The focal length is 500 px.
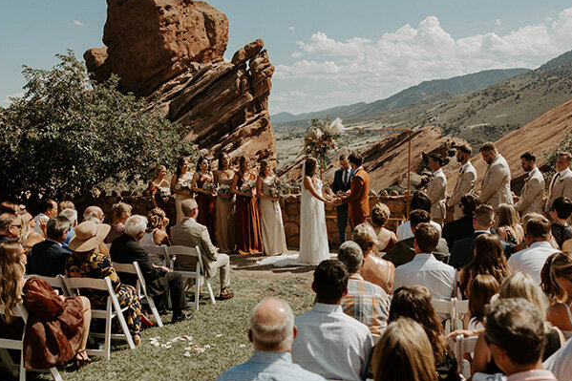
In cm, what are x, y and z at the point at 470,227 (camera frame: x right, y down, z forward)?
(218, 44, 580)

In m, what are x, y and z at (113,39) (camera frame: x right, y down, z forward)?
(-8.18, -7.16, 24.34)

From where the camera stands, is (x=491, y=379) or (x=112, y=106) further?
(x=112, y=106)

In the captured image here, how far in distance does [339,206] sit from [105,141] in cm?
722

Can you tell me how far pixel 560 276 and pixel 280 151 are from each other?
57749 millimetres

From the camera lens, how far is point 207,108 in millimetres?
22277

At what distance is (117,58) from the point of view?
24.1 metres

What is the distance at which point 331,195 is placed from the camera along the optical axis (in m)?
9.76

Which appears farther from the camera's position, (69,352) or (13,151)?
(13,151)

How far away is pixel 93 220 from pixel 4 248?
2.05 m

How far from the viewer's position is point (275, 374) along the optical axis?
2377 mm

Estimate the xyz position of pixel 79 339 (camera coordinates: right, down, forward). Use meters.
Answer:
(-1.89, 1.37, 4.67)

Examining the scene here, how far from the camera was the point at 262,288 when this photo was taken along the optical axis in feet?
25.6

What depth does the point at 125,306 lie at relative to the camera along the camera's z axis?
17.8 feet

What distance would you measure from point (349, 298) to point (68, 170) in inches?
443

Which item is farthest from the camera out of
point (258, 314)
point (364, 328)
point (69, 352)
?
point (69, 352)

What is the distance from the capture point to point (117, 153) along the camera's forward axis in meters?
13.6

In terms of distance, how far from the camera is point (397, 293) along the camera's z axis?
298cm

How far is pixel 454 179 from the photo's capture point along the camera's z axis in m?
21.7

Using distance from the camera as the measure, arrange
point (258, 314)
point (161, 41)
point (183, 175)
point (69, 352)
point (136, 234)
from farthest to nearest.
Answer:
point (161, 41), point (183, 175), point (136, 234), point (69, 352), point (258, 314)

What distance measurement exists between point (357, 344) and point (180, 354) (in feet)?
8.92

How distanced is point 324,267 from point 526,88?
68860 millimetres

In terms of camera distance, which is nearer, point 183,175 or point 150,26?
point 183,175
